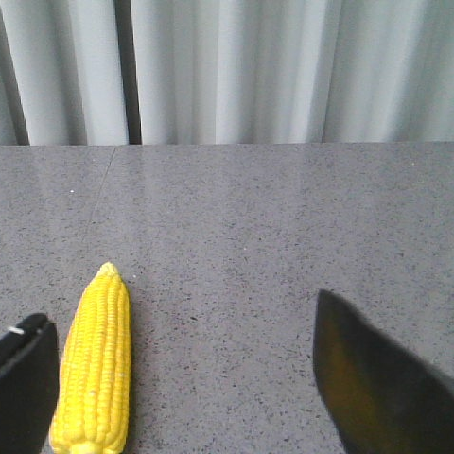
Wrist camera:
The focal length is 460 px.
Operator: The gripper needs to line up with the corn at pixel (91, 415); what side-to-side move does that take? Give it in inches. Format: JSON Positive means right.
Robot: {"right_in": -2.3}
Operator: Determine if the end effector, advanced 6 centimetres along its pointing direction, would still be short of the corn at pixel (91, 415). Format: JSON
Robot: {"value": true}
